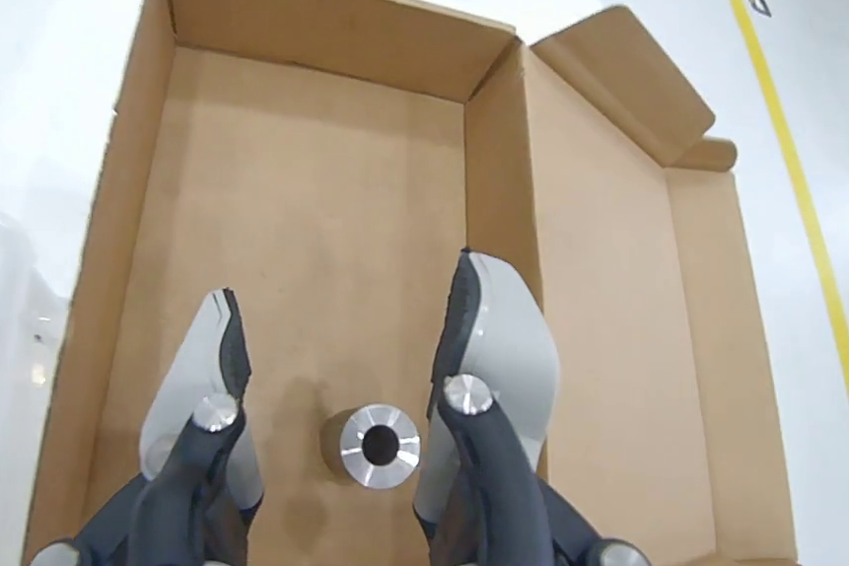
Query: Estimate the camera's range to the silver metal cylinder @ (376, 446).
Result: 9 inches
